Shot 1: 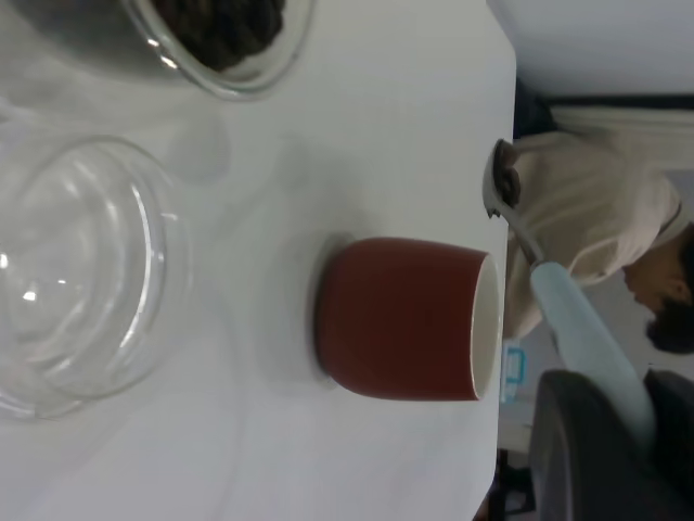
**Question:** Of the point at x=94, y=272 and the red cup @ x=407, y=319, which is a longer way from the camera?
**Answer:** The red cup @ x=407, y=319.

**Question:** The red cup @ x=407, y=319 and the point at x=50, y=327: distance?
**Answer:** 17.8 cm.

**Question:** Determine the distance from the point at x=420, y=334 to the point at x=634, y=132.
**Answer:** 93.5 cm.

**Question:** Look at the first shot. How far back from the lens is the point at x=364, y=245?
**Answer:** 37.3 cm.

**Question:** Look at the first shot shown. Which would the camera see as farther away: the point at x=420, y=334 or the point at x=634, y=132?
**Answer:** The point at x=634, y=132.

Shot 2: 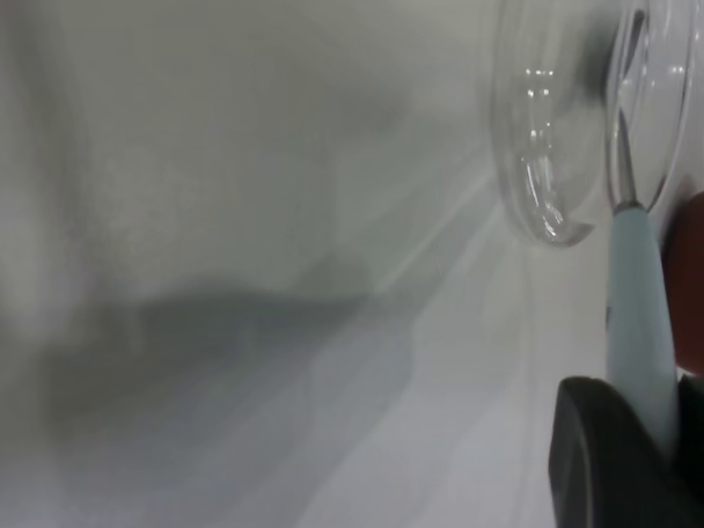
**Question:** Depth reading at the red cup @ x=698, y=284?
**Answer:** 31.0 cm.

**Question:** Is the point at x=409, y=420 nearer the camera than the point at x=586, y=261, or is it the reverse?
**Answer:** The point at x=409, y=420.

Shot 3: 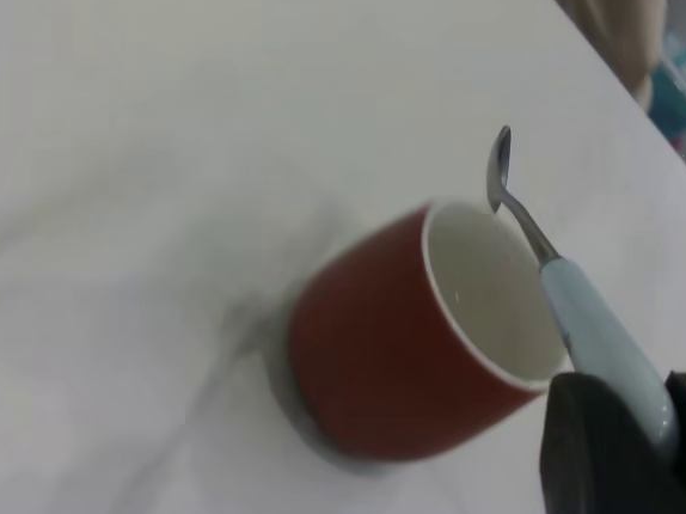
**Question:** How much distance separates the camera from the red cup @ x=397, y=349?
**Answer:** 26.0 cm.

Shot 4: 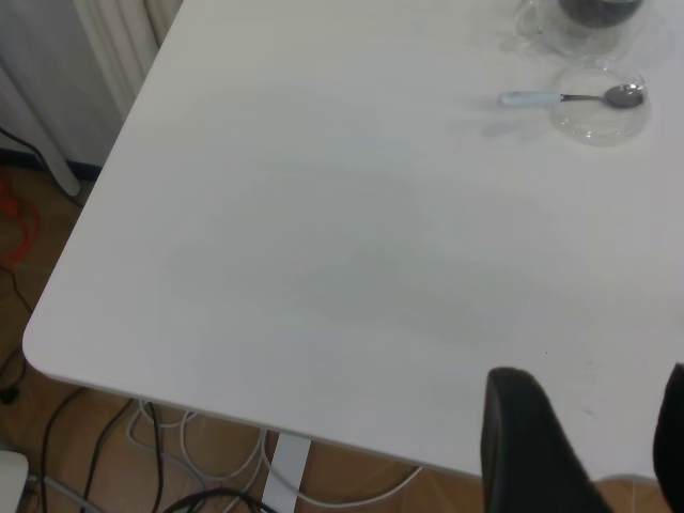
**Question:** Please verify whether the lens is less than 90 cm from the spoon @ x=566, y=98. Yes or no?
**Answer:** Yes.

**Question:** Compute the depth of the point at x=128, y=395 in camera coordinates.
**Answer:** 48.8 cm.

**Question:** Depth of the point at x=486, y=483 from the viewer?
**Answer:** 12.1 cm.

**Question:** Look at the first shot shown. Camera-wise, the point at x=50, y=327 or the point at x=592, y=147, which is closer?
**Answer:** The point at x=50, y=327.

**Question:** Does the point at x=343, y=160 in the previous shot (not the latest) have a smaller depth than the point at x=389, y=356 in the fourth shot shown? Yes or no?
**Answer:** Yes.

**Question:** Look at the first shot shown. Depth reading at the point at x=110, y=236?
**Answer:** 22.0 cm.

